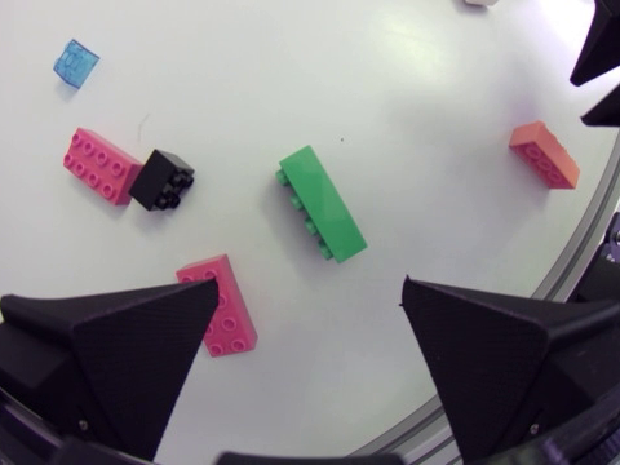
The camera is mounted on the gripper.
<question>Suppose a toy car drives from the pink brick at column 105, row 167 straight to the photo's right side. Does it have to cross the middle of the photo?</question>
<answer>yes</answer>
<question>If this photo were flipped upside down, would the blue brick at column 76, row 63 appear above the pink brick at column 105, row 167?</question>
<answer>no</answer>
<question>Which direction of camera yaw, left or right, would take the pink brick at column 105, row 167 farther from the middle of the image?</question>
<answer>right</answer>
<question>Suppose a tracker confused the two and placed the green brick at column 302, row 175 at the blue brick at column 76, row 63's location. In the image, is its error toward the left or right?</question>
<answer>left</answer>
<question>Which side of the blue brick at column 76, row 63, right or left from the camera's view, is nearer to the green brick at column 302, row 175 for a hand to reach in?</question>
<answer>right</answer>
